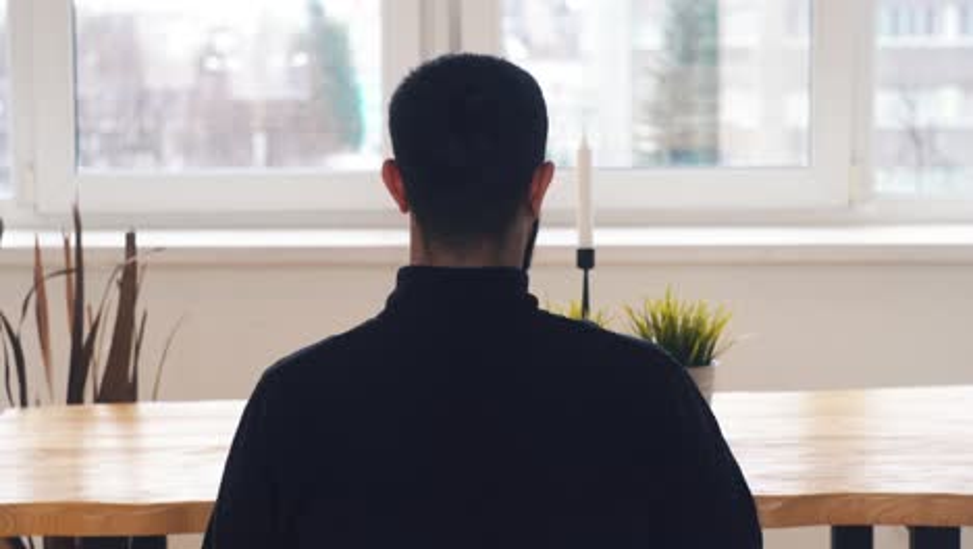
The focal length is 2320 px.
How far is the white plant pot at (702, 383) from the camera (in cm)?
293.8
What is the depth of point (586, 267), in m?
2.893
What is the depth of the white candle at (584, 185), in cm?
289.0
